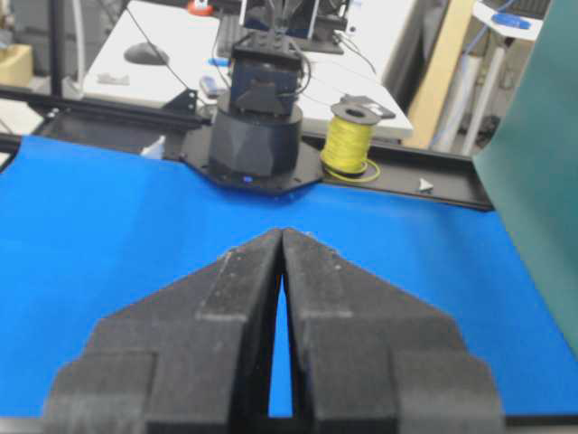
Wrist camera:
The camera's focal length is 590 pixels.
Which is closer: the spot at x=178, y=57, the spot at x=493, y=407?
The spot at x=493, y=407
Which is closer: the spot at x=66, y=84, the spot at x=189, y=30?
The spot at x=66, y=84
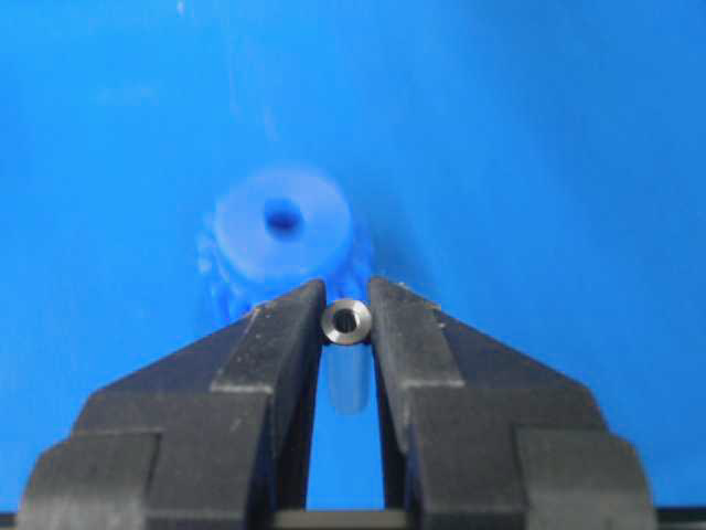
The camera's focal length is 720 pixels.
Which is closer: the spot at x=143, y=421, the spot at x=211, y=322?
The spot at x=143, y=421
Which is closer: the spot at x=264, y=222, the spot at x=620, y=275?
The spot at x=264, y=222
